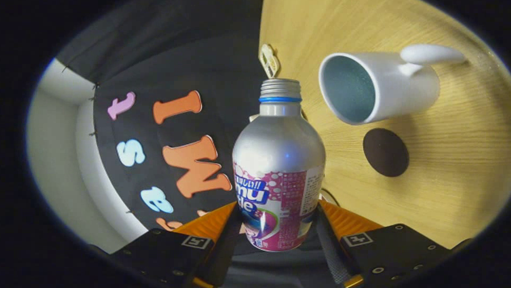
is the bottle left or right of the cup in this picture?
left

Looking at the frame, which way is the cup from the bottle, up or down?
up

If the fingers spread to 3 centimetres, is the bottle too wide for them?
yes

